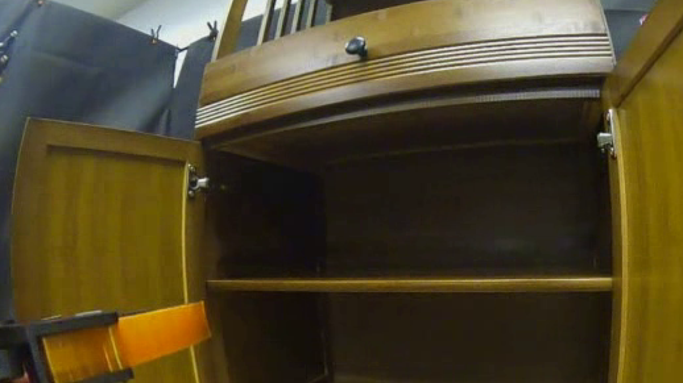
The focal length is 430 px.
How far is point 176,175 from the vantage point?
0.624 meters

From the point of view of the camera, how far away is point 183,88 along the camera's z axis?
1588 millimetres

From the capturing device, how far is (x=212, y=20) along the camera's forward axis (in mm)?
1635

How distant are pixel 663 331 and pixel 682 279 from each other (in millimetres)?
53

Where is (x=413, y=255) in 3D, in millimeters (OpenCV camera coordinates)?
(146, 149, 842)

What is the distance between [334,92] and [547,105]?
258mm

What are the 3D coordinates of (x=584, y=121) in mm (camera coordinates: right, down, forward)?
(305, -118, 479)

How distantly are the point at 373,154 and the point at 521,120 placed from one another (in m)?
0.324

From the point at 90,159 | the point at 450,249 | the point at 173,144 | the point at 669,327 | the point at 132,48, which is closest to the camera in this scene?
the point at 669,327

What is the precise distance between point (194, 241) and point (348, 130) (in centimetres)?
29.8

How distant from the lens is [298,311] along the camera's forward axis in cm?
84.5

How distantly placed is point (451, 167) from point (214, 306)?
538mm

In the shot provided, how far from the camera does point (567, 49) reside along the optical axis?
0.390m

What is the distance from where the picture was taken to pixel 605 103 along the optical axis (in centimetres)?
35.6

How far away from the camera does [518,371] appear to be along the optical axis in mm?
695

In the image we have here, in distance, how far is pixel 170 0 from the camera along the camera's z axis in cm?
156.4

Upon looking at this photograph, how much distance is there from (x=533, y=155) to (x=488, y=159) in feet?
0.295

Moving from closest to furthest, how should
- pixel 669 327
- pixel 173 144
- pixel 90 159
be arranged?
pixel 669 327
pixel 90 159
pixel 173 144

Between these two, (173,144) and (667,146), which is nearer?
(667,146)

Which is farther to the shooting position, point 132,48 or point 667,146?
point 132,48

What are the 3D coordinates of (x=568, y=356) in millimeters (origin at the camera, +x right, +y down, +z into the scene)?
(425, 344, 651)

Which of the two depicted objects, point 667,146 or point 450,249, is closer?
point 667,146

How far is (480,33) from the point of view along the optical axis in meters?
0.449
